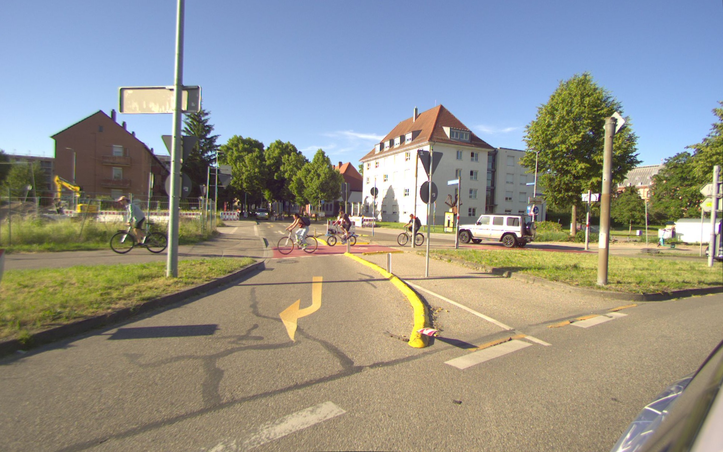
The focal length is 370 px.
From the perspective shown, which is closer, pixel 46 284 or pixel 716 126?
pixel 46 284

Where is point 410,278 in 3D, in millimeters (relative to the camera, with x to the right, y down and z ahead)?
(1357, 1364, 9405)

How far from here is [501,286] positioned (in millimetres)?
8410

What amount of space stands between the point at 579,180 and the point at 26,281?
103 ft

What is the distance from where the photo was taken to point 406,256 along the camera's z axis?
46.2 ft

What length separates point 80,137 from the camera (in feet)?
153

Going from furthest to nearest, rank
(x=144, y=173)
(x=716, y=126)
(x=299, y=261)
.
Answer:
(x=144, y=173) → (x=716, y=126) → (x=299, y=261)

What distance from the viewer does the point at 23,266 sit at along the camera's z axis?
9.50m

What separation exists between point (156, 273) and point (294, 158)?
70559 millimetres

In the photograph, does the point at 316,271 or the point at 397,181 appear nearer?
the point at 316,271

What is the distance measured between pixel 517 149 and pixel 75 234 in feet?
193

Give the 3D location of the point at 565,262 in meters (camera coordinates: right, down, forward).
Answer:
(6.28, 1.18, 11.26)

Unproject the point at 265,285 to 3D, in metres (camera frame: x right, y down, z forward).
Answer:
(-2.01, 1.35, 8.26)

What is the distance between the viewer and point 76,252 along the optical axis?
12.2 meters

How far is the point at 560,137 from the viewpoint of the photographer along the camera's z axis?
25778mm

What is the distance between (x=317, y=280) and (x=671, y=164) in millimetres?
96651

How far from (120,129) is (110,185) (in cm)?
718

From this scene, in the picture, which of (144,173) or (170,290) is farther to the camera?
(144,173)

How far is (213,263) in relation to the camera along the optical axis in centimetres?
1001

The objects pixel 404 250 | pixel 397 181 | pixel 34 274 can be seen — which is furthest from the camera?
pixel 397 181

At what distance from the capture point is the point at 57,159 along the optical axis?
45.9 meters

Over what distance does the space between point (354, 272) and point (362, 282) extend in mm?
1664

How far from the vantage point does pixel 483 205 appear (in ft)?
187
